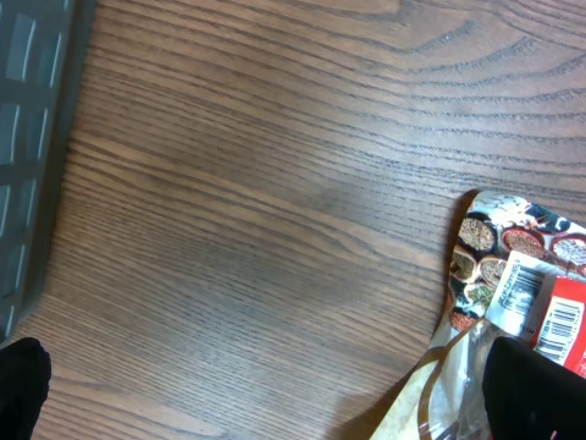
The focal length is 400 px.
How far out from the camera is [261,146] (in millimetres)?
231

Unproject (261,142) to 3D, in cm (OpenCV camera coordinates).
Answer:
(-1.9, -4.5, 23.0)

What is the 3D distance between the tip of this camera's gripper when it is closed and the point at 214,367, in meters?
0.18

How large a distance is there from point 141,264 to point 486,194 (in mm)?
207

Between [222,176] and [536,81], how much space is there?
0.18 meters

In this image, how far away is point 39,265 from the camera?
0.24 meters

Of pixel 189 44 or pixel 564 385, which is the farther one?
pixel 189 44

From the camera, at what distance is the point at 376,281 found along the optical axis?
24.3 centimetres

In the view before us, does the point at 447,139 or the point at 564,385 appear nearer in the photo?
the point at 564,385

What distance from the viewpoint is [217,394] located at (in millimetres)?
260

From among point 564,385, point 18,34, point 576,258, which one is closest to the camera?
point 564,385

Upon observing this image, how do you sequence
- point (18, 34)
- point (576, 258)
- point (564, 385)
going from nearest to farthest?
point (564, 385) → point (18, 34) → point (576, 258)

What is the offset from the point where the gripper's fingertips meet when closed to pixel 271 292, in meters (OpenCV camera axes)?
(-0.004, 0.011, 0.151)

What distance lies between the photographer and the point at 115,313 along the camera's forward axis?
0.25 metres

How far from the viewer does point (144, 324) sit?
0.832 feet

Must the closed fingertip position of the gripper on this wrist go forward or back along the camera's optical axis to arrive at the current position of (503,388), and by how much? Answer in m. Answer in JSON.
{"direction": "back", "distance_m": 0.024}

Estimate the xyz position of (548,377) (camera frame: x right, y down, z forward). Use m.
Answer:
(0.043, 0.027, 0.070)

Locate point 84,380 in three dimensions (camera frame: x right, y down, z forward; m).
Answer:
(-0.145, 0.112, 0.263)

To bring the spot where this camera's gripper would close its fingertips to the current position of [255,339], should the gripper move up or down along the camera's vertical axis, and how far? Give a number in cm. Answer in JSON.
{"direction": "down", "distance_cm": 4.2}

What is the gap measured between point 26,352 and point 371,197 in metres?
0.19

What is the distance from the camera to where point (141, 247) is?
24.4 cm

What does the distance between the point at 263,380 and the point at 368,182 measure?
143 mm

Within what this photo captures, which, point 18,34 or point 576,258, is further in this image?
point 576,258

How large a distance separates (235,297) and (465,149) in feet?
0.52

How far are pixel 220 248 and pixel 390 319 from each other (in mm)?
112

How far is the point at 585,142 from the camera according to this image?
22.6 cm

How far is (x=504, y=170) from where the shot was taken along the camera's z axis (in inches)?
9.02
